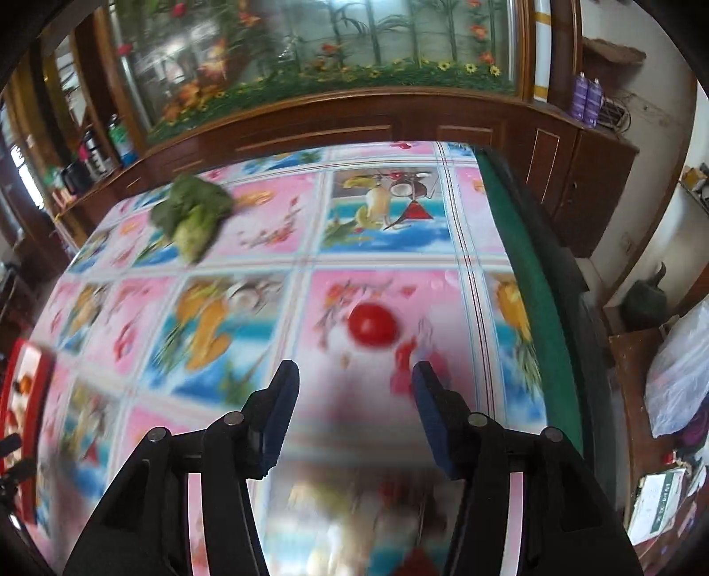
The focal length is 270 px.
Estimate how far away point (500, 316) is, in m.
0.180
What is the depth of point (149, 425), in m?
0.154
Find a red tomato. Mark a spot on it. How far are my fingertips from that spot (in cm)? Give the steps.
Where the fingertips would meet: pixel (354, 371), depth ≈ 12.9 cm
Red tomato: pixel (372, 327), depth ≈ 16.4 cm
Forward = object depth − fingertip depth = 16.4 − 12.9 = 3.5 cm
Right of the fingertips ≈ 1.1 cm
Down from the fingertips ≈ -1.8 cm
Distance = √(forward² + right² + down²) = √(3.5² + 1.1² + (-1.8)²) = 4.1 cm
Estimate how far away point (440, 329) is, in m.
0.181
